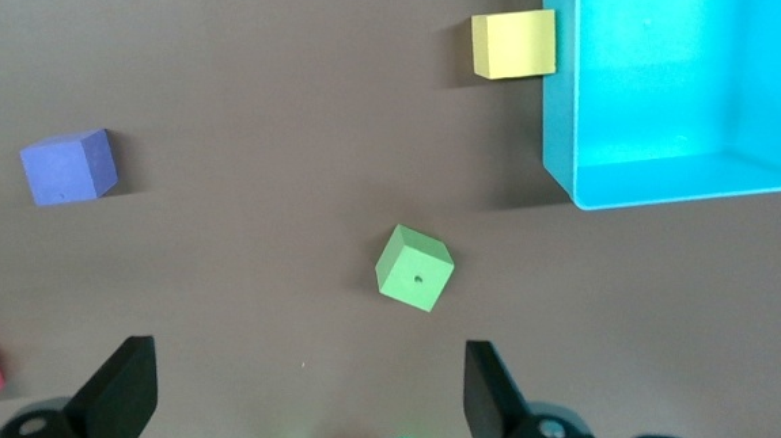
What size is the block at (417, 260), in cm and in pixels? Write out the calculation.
Real size ≈ 7.6 cm
Edges: (401, 300), (427, 236)
Size in the image = √((427 - 401)² + (300 - 236)²) = 69 px
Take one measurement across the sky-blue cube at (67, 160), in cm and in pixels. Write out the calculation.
Real size ≈ 6.6 cm
Edges: (61, 136), (77, 200)
Size in the image = √((77 - 61)² + (200 - 136)²) = 66 px
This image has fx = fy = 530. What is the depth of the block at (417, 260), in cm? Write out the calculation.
Distance from the camera = focal length × real size / size in the image = 530 × 7.6 / 69 = 58.4 cm
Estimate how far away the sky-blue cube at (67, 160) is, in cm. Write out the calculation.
Distance from the camera = focal length × real size / size in the image = 530 × 6.6 / 66 = 53.0 cm
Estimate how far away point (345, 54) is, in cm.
55.0
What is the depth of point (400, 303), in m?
0.63
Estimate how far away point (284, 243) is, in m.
0.60
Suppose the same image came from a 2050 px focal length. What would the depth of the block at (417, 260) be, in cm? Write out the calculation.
Distance from the camera = focal length × real size / size in the image = 2050 × 7.6 / 69 = 225.8 cm
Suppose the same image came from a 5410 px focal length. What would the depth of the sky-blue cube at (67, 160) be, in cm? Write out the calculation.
Distance from the camera = focal length × real size / size in the image = 5410 × 6.6 / 66 = 541.0 cm
